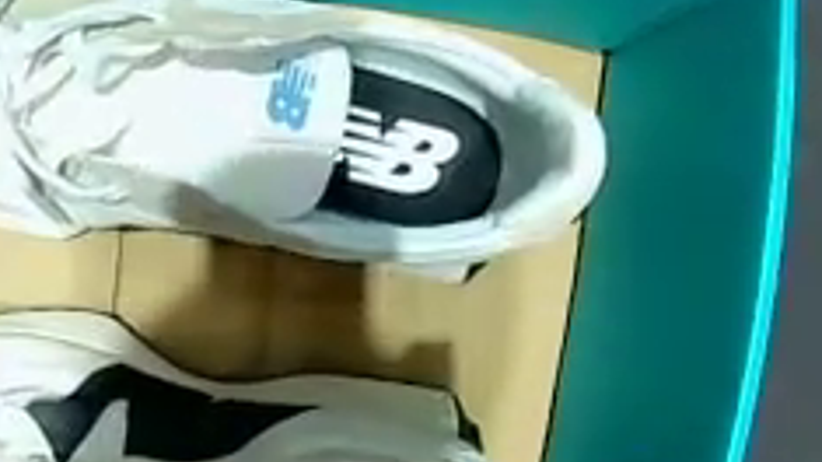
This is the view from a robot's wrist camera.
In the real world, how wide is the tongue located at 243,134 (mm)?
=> 48 mm
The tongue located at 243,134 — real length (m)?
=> 0.075 m
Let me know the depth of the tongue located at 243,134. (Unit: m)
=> 0.245 m
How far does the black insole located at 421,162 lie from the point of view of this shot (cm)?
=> 26.2 cm
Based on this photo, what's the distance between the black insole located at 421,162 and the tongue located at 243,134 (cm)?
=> 6.4 cm
